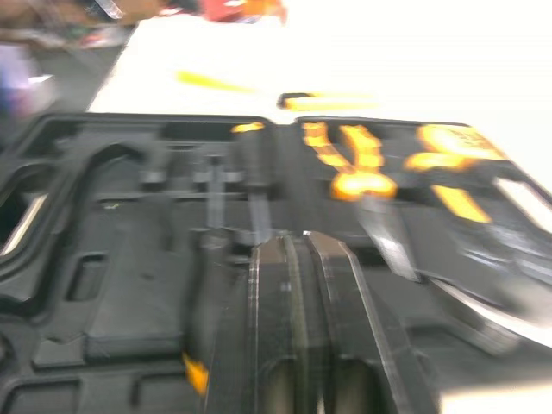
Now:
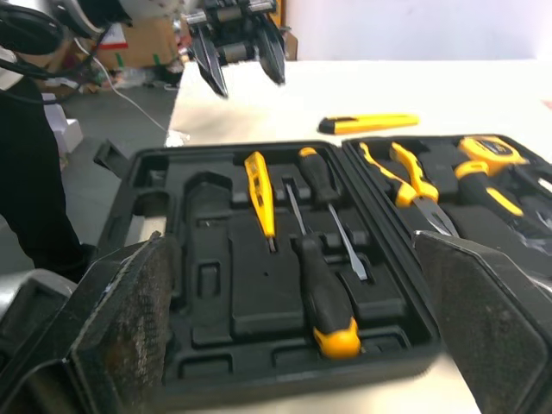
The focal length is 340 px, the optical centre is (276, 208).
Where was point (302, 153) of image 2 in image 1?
[237, 129]
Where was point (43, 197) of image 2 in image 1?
out of view
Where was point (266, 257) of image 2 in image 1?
[158, 254]
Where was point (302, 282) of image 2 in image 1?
[192, 290]
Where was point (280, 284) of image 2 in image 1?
[165, 290]
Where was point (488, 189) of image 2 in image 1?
[446, 187]
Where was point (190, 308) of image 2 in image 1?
[49, 314]
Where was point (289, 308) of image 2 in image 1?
[164, 325]
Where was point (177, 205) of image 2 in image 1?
[67, 182]
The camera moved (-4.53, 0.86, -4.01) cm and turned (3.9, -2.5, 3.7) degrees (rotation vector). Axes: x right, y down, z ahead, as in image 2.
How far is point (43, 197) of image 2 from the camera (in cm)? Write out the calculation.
Same point in image 1: out of view, so can't triangulate
Depth ≈ 80.5 cm
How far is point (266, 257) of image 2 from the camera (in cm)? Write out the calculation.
Same point in image 1: (158, 254)
Lens distortion: small
Corrected for the turn = (158, 254) rotated by (-3.9, 2.5, -3.7) degrees = (177, 284)
Shift in x = 177 − 266 = -89 px
Pixels from centre = 177 − 276 = -99 px
Depth = (focal length × move right − pixels from centre × move ahead) ÷ shift = (340 × (-4.53) − (-99) × (-4.01)) ÷ (-89) = (-1540.2 − 396.99) ÷ (-89) = -1937.19 ÷ (-89) = 21.8 cm
